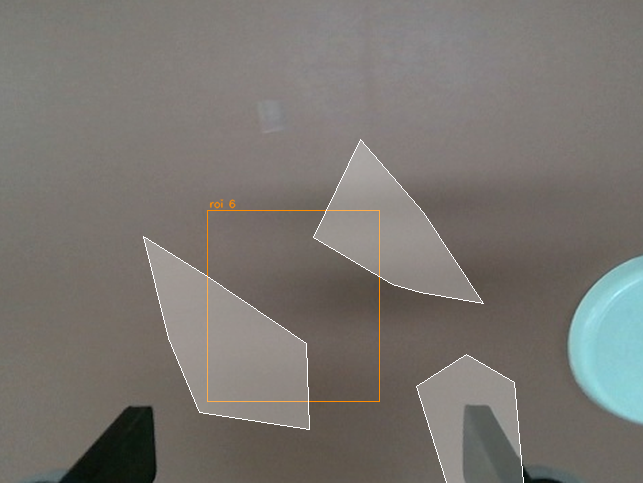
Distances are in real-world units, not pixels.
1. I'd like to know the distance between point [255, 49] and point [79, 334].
That's roughly 367 millimeters.
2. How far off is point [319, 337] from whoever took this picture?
Looks like 558 millimeters.
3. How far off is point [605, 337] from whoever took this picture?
Roughly 497 millimeters from the viewpoint.
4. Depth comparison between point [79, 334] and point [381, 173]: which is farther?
It's point [79, 334].
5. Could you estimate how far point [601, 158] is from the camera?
Depth: 476 millimeters.
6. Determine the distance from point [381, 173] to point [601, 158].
~207 millimeters
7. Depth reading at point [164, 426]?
That's 610 millimeters.
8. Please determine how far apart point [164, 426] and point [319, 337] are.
My estimate is 215 millimeters.
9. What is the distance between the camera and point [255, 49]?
Close to 490 millimeters.
